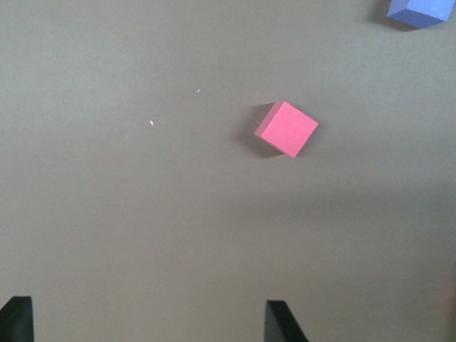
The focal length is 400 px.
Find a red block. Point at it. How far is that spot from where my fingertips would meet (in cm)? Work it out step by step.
Where the fingertips would meet: at (149, 320), depth ~ 16.4 cm
Red block: at (286, 128), depth ~ 56.4 cm
Forward = object depth - fingertip depth = 56.4 - 16.4 = 40.0 cm
Right of the fingertips ~ 17.1 cm
Down from the fingertips ~ -12.3 cm
Distance = sqrt(forward**2 + right**2 + down**2) = sqrt(40.0**2 + 17.1**2 + (-12.3)**2) = 45.2 cm
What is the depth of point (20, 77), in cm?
62.5
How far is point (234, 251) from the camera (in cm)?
66.1
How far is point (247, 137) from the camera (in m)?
0.630
